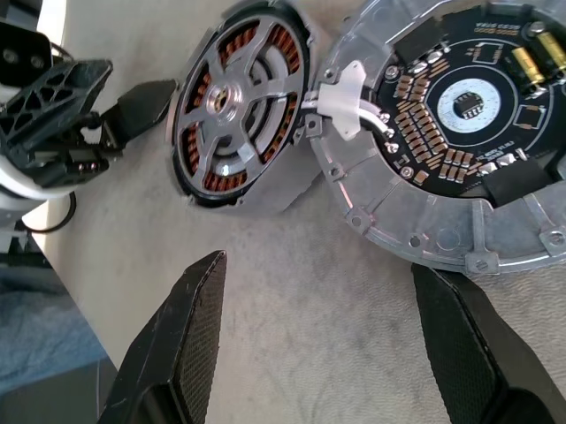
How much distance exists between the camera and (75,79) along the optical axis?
17.3cm

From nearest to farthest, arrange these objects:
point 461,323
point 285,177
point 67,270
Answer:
point 461,323, point 285,177, point 67,270

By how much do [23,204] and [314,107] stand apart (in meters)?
0.204

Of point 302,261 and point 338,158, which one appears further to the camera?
point 302,261

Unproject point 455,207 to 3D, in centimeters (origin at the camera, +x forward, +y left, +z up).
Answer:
(8.7, -4.5, 0.1)

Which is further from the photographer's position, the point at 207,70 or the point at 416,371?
the point at 207,70

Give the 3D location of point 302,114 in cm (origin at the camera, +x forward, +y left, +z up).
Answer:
(11.5, -0.8, 3.2)

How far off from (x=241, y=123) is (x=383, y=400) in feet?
0.386

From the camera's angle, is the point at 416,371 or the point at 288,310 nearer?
the point at 416,371

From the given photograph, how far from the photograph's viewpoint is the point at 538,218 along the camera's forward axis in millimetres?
79

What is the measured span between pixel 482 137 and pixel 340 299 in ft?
0.267

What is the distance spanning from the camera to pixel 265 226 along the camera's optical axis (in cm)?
17.1

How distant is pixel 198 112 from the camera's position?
156 millimetres

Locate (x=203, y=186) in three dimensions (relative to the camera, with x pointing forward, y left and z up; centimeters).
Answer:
(14.9, 3.1, 1.1)

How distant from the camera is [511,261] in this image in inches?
3.13

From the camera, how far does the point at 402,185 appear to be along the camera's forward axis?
96 millimetres

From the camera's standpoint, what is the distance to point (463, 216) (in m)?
0.085

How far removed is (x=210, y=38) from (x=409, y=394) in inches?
6.40

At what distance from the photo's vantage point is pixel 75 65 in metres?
0.173

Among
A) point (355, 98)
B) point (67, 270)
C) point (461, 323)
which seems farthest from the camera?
point (67, 270)

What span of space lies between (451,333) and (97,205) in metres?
0.283

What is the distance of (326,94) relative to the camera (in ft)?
0.353
